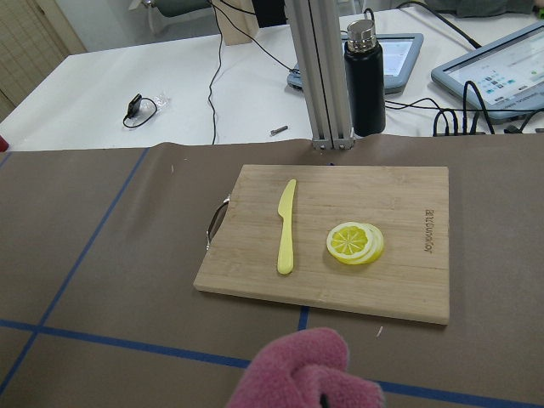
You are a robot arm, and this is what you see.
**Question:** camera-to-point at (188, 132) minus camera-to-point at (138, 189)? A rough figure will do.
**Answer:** 0.28 metres, approximately.

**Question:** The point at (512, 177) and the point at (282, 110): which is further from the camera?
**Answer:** That's the point at (282, 110).

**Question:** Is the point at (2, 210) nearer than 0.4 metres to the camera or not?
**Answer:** nope

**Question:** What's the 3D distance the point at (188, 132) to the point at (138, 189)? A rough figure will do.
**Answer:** 0.32 metres

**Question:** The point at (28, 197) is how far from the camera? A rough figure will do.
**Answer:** About 0.81 metres from the camera.

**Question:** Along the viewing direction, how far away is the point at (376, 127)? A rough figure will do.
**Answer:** Roughly 0.81 metres.

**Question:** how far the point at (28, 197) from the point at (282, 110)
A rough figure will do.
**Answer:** My estimate is 0.60 metres.

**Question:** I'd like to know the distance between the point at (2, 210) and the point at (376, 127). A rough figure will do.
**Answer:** Around 0.79 metres, point to point.

